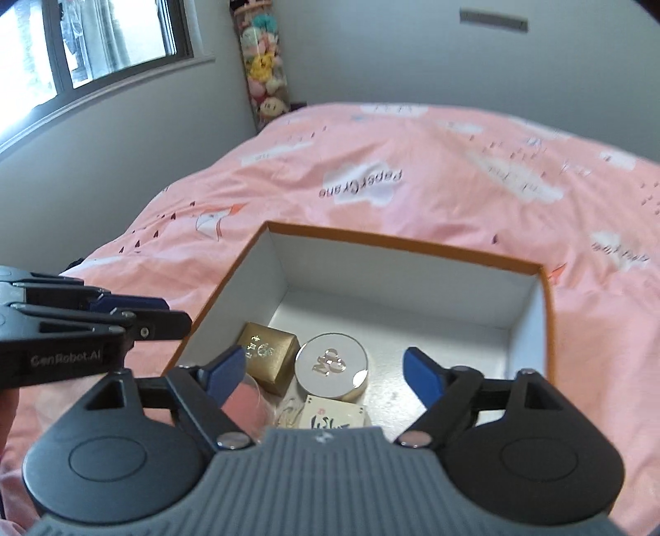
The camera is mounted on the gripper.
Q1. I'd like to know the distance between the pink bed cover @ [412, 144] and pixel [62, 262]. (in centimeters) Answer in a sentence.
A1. It's about 141.4 cm.

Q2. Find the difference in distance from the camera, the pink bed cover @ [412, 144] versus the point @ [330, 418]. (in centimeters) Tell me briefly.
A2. by 29.0 cm

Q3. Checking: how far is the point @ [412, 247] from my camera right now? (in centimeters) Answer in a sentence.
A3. It's roughly 28.7 cm from the lens.

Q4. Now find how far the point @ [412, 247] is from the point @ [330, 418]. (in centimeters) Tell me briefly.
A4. About 17.8 cm.

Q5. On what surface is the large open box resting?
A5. The large open box is resting on a bed with a pink patterned cover.

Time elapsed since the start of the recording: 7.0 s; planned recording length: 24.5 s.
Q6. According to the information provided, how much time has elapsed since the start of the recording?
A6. The time elapsed since the start of the recording is 7.0 s.

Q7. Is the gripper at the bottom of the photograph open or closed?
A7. It is open.

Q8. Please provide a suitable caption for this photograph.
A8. A gripper is positioned at an open box holding several small items in a bedroom.

